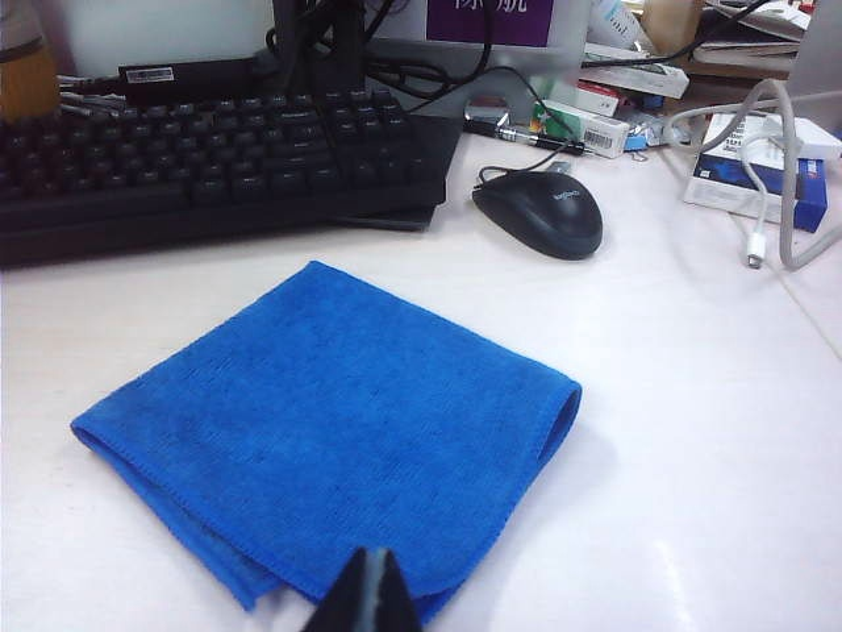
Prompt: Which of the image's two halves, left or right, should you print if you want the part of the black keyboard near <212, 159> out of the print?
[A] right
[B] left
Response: [A] right

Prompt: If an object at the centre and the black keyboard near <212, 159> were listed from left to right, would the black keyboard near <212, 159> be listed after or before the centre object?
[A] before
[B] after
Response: [A] before

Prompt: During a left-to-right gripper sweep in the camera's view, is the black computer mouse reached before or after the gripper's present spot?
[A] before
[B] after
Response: [B] after

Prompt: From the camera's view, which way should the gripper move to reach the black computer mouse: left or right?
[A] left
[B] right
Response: [B] right

